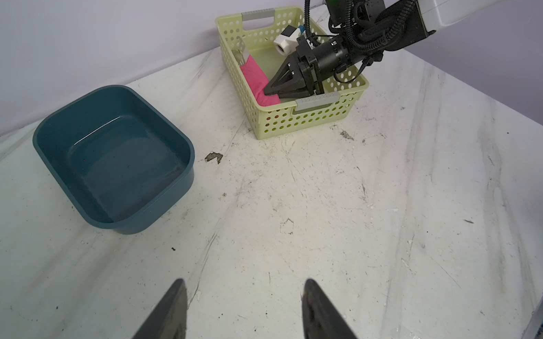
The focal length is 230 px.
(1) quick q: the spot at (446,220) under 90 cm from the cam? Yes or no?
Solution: Yes
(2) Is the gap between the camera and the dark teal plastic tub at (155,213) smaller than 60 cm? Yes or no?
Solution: Yes
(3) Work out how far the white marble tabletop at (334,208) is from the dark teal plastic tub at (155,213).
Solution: 26.8 cm
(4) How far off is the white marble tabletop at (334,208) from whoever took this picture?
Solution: 38.1 cm
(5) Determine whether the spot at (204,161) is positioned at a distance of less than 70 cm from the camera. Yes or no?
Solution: Yes
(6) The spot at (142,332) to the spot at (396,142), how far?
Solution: 49.4 cm
